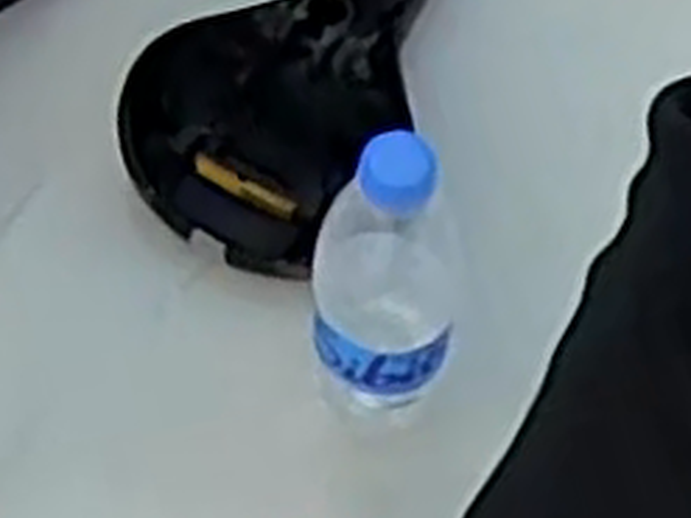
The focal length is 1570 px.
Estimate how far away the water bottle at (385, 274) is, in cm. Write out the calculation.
Endpoints: (391, 130), (391, 421)
Real span ≈ 13.3 cm
Span in the image = 421 - 130 = 291 px
Depth = focal length · real span / span in the image = 1570 · 13.3 / 291 = 71.8 cm
